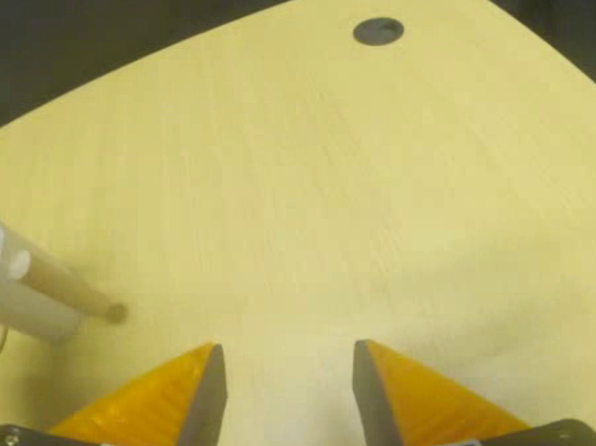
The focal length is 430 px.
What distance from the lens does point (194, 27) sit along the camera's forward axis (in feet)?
1.788

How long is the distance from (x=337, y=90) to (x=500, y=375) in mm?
301

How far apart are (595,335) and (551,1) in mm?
608

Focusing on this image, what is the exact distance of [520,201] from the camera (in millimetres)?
265

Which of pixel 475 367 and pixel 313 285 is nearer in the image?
pixel 475 367

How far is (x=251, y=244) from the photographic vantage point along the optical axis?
0.307 metres

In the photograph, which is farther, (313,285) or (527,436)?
(313,285)

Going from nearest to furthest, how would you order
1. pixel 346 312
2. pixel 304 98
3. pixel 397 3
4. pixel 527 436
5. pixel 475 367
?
pixel 527 436, pixel 475 367, pixel 346 312, pixel 304 98, pixel 397 3

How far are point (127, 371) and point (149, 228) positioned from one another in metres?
0.136

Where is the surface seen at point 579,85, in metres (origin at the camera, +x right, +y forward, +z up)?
(0.253, 0.296, 0.128)

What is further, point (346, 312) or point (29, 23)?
point (29, 23)

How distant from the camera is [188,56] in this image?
0.483m

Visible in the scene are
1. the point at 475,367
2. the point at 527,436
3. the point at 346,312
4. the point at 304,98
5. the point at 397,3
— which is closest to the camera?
the point at 527,436

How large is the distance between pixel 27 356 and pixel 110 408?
0.913ft

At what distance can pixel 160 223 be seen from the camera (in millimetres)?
341

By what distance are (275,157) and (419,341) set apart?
0.201m

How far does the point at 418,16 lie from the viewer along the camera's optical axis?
40.3cm

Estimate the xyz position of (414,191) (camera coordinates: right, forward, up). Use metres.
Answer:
(0.083, 0.293, 0.024)

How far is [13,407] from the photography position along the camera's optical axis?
0.892 ft

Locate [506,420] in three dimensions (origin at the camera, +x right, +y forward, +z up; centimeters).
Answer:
(5.5, 9.3, -6.2)

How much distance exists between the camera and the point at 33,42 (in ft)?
1.602

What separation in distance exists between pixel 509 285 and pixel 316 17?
1.329 feet

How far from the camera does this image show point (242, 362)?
10.24 inches
